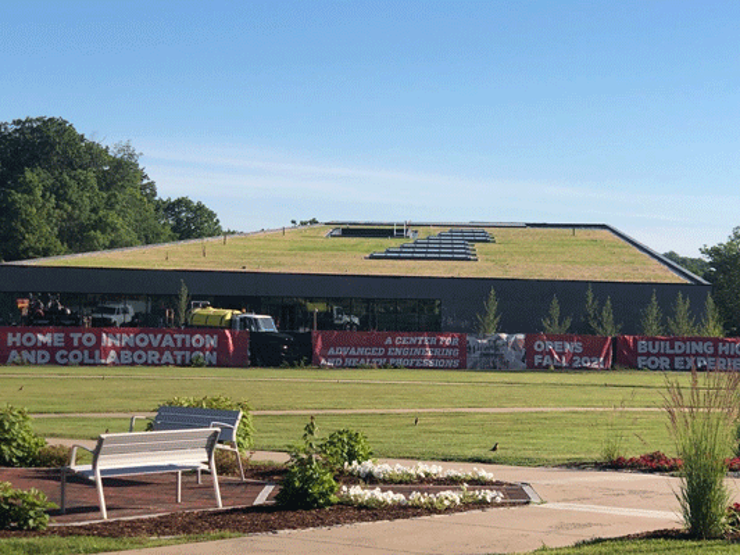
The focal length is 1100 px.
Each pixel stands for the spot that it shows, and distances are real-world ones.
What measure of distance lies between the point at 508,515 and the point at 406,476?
2.59 meters

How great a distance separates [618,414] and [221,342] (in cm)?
2825

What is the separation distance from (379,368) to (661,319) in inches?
1043

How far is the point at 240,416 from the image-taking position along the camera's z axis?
50.1 ft

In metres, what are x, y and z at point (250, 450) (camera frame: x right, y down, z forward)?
(-2.00, 2.89, 18.38)

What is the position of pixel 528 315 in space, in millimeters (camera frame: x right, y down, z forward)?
(10645, 2569, 73868)

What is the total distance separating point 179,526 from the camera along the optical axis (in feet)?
36.4

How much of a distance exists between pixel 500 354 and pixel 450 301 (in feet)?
60.8

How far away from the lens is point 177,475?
14033 millimetres

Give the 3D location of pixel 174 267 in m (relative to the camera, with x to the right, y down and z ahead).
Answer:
(-13.47, -0.72, 75.57)

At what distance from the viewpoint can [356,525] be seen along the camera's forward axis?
37.2 ft

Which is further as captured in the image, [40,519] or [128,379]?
[128,379]

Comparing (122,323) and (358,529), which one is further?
(122,323)

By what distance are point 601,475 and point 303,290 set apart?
5881 centimetres

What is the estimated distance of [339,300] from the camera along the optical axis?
74751 mm

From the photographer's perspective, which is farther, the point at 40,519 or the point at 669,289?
the point at 669,289

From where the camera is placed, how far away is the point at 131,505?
12439mm

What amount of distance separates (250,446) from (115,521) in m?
5.89

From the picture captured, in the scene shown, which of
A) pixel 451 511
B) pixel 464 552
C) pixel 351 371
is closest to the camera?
pixel 464 552

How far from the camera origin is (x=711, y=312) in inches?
2758

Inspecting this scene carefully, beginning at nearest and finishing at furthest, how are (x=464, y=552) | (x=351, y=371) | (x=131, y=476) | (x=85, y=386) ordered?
(x=464, y=552) → (x=131, y=476) → (x=85, y=386) → (x=351, y=371)

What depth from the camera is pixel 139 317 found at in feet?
244

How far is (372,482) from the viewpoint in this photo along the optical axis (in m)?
14.6
